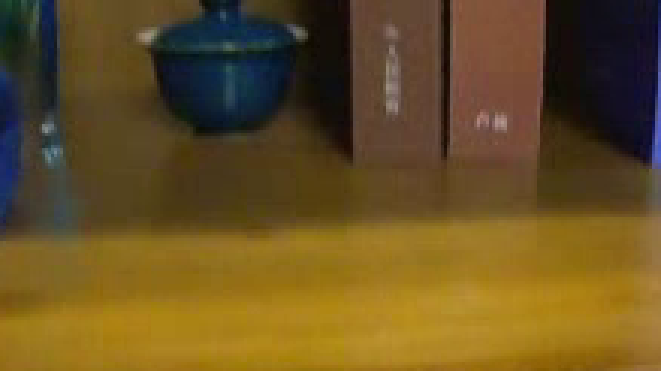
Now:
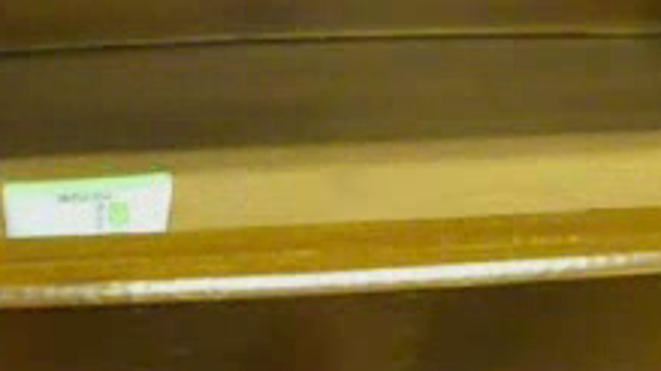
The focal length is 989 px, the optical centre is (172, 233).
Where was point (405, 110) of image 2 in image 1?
out of view
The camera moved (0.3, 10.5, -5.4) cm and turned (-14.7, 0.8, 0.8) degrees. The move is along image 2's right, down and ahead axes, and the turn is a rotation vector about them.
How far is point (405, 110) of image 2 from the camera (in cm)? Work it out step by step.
In image 1: out of view, so can't triangulate
Depth by eye ≈ 37.5 cm
